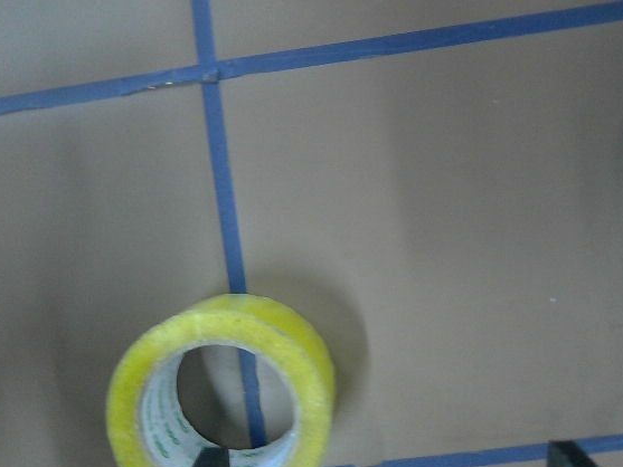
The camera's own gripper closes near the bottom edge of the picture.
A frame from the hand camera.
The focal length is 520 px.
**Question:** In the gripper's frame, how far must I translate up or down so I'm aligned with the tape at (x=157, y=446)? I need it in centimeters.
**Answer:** Down 4.7 cm

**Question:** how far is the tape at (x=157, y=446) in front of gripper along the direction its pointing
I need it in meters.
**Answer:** About 0.105 m

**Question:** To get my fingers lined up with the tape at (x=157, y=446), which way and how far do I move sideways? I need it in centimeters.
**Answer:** Left 11.1 cm

